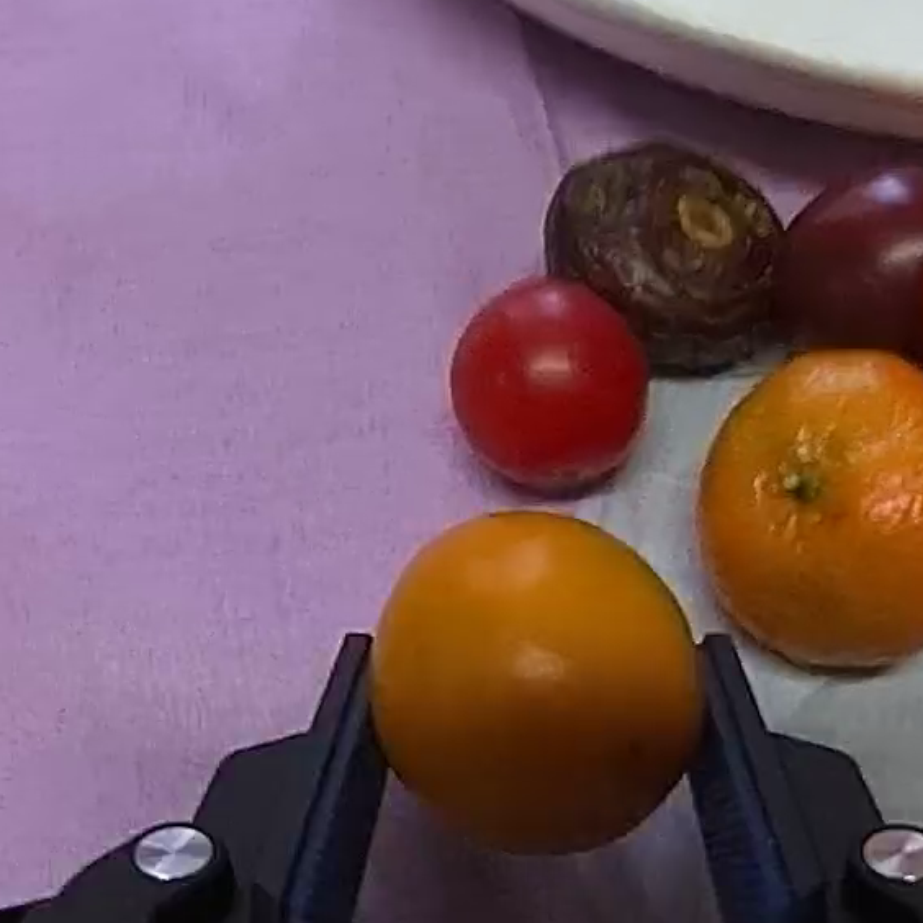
(1) To get the dark wrinkled fruit located at 661,229 sharp after focusing on the small yellow-orange round fruit located at 534,688, would the focus have to move farther out?
Solution: Yes
(2) If the small yellow-orange round fruit located at 534,688 and the dark wrinkled fruit located at 661,229 were towed in a line straight toward the camera, would the dark wrinkled fruit located at 661,229 be in front?
Solution: No
